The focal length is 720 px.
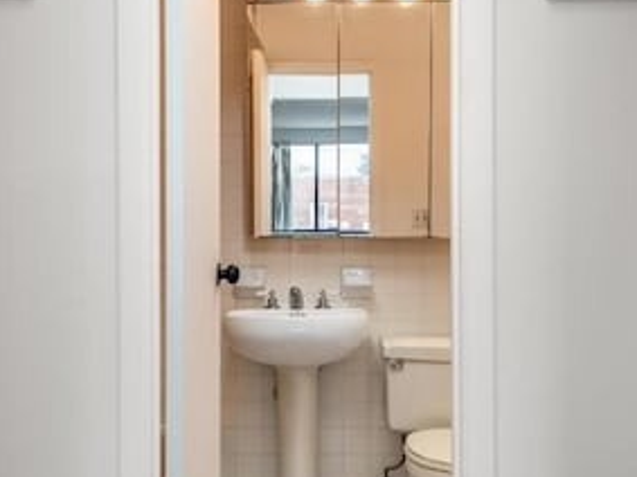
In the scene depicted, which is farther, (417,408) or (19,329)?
(417,408)

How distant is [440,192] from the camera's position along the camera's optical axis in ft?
8.41

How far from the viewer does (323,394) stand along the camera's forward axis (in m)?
2.62

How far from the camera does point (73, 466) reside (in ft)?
4.22

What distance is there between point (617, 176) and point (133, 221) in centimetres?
89

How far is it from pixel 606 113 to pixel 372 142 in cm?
130

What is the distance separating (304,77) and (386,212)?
1.87 feet

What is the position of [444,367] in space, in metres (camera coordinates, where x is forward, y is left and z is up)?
(2.44, -0.42, -0.44)

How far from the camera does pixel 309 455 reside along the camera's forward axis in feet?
8.18

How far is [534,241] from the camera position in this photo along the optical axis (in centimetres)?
133

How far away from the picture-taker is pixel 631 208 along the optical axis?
134 cm

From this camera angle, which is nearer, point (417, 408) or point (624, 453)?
point (624, 453)

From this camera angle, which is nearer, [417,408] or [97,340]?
[97,340]

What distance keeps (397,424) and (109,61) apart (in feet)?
5.47

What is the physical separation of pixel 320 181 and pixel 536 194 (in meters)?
1.32

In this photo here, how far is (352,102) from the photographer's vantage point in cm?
259

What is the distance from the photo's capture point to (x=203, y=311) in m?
1.60

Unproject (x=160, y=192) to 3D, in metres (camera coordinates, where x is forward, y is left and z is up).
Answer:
(1.42, 0.32, 0.09)

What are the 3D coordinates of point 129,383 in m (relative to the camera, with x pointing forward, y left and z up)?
(1.28, 0.34, -0.26)

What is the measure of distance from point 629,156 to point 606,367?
39 cm

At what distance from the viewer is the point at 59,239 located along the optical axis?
4.22 ft
